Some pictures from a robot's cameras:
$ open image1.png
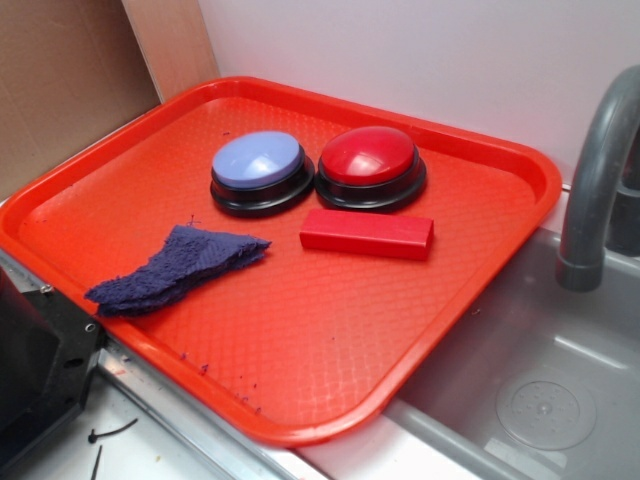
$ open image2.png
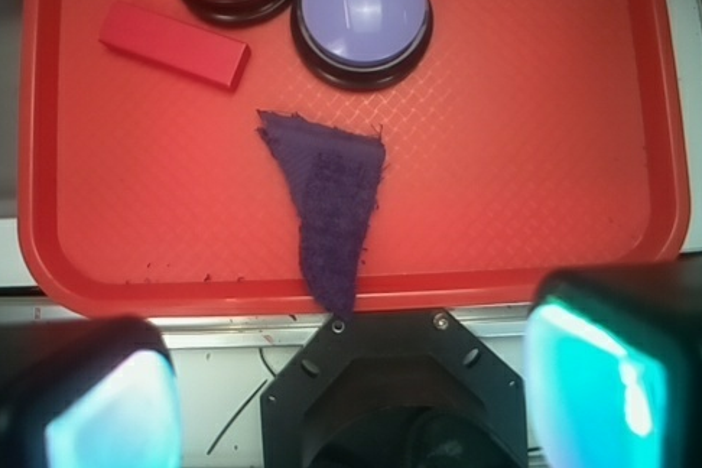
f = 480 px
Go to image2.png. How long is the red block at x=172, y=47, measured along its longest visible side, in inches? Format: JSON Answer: {"estimate_in": 3.6}
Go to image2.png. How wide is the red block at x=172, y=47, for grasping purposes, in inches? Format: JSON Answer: {"estimate_in": 1.2}
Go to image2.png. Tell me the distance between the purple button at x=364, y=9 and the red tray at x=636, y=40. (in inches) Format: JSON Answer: {"estimate_in": 7.3}
